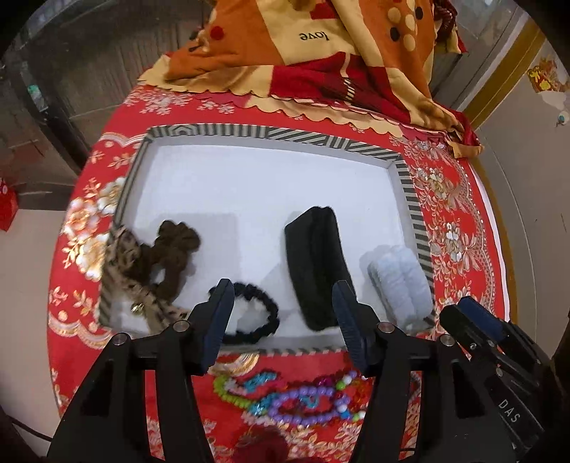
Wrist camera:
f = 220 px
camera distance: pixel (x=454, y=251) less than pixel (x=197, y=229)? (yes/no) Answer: no
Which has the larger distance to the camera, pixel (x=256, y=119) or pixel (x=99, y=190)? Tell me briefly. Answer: Pixel (x=256, y=119) lies farther out.
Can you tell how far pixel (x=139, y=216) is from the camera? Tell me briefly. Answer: I'd estimate 20.5 cm.
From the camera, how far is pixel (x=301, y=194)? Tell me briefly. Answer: Around 24.4 cm.
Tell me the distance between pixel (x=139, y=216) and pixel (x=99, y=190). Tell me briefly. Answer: I'd say 8.6 cm.
